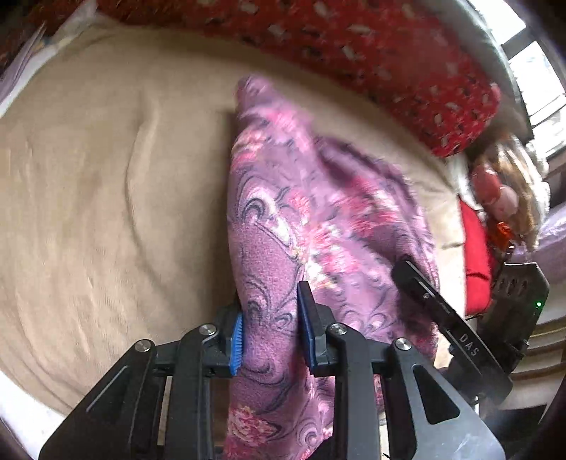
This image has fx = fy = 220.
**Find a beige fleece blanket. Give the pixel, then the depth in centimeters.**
(106, 212), 14.0 cm

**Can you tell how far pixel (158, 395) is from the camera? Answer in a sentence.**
Measured from the camera, pixel (158, 395) is 5.0 cm away.

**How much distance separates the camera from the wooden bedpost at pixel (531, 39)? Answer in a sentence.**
I can't tell, because I don't see any wooden bedpost.

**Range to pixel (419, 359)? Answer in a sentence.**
Seen from the camera, pixel (419, 359) lies at a depth of 5.1 cm.

